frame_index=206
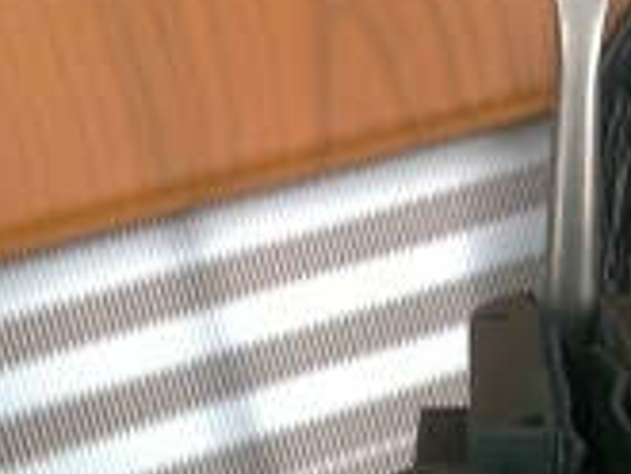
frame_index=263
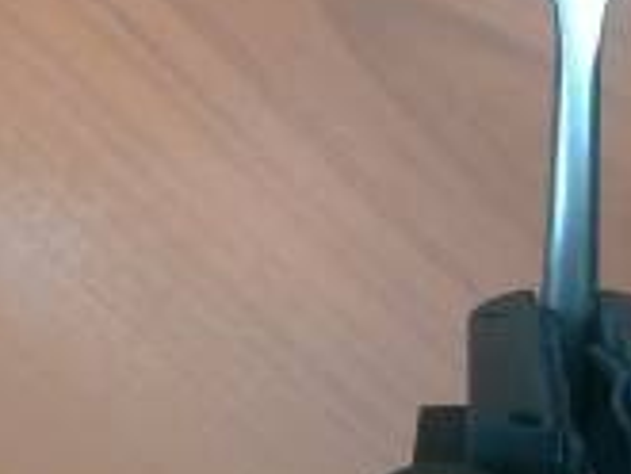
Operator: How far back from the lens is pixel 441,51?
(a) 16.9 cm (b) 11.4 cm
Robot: (a)
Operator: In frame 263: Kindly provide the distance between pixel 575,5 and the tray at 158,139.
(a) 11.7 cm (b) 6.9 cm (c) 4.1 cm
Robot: (a)
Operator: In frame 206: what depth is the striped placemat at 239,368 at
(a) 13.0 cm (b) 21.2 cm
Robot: (b)
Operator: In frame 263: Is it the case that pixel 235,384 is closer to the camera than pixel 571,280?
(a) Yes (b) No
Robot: (b)
